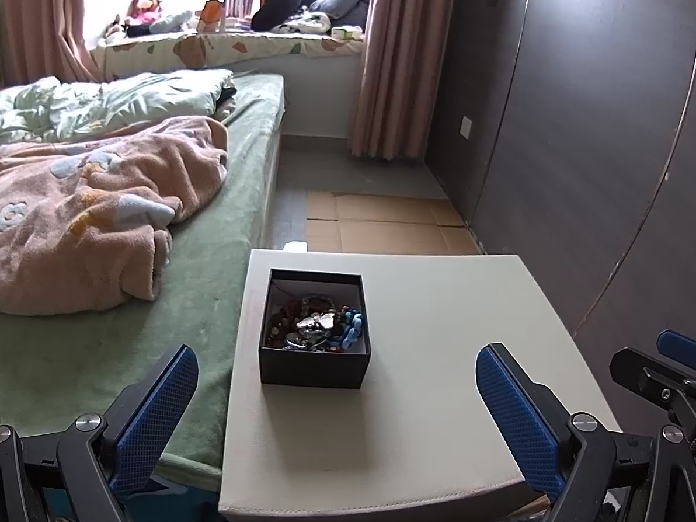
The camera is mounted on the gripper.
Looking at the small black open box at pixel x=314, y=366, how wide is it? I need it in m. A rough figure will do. 0.11 m
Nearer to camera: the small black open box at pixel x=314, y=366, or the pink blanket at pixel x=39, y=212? the small black open box
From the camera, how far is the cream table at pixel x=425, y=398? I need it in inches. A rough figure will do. 14 in
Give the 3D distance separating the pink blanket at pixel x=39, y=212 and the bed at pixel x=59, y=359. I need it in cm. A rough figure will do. 22 cm
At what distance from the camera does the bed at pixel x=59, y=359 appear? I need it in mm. 310 mm
